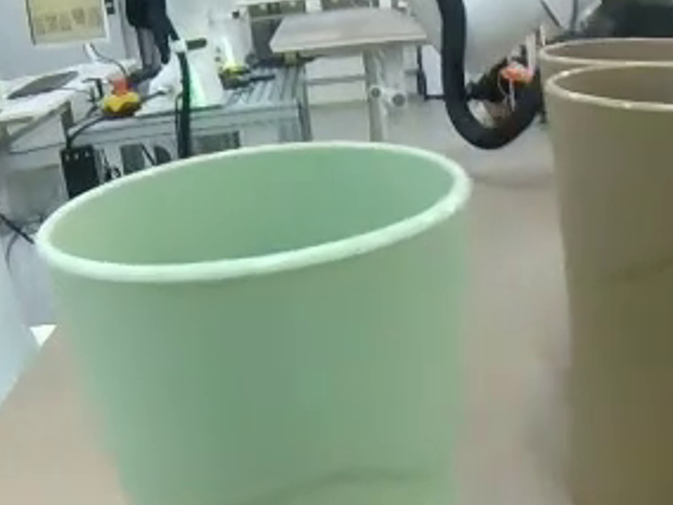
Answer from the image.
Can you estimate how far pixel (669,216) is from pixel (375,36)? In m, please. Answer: about 2.04 meters
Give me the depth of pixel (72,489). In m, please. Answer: about 0.37 meters
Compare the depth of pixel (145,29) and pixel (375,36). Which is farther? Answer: pixel (145,29)
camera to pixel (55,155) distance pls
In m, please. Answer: about 2.39 meters
